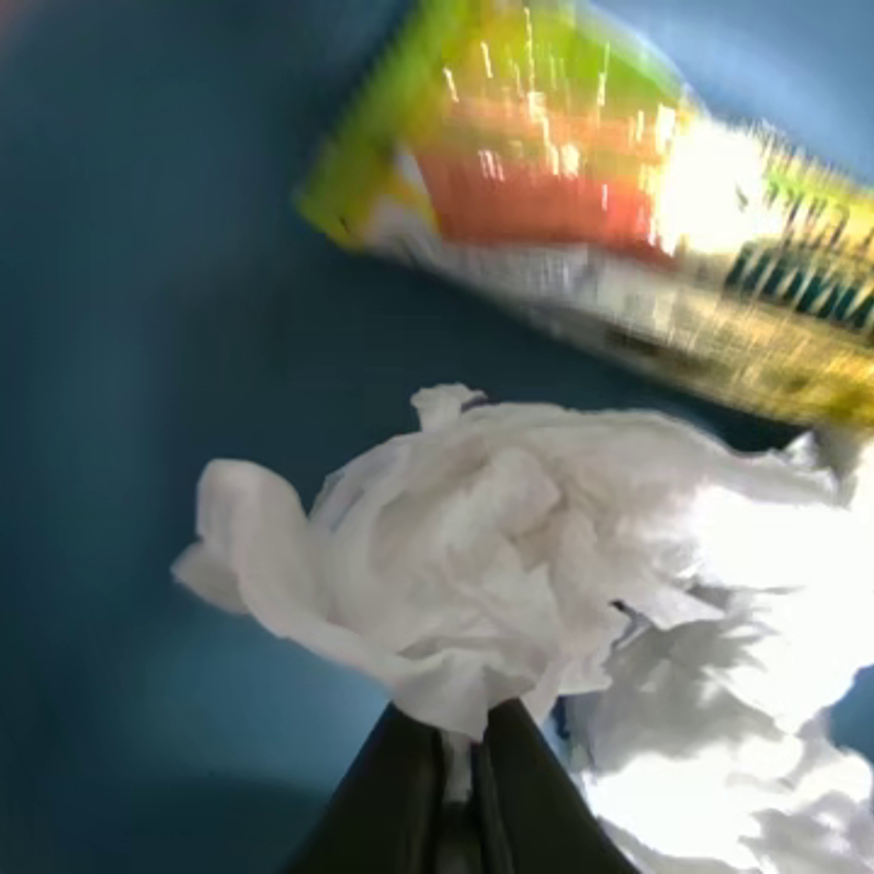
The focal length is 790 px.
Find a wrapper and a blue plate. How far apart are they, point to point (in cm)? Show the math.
Wrapper: at (530, 168), depth ~ 13.6 cm
Blue plate: at (137, 331), depth ~ 13.0 cm
Gap in the image plane ~ 7.2 cm
Depth gap = 13.6 - 13.0 = 0.6 cm
Distance = sqrt(gap in the image plane**2 + depth gap**2) = sqrt(7.2**2 + 0.6**2) = 7.2 cm
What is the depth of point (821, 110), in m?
0.14
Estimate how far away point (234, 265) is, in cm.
14.0
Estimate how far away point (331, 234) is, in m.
0.14
